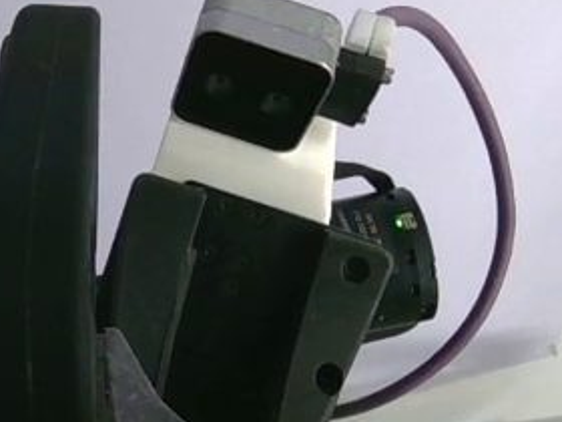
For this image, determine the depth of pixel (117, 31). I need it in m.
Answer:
approx. 0.713 m
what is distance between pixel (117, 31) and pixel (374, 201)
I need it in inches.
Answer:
approx. 16.2 in
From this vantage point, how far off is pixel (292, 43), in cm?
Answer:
approx. 25.3 cm
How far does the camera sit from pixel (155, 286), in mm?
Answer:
approx. 242 mm
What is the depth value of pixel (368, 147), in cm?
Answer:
approx. 86.2 cm
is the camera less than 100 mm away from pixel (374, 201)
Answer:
no
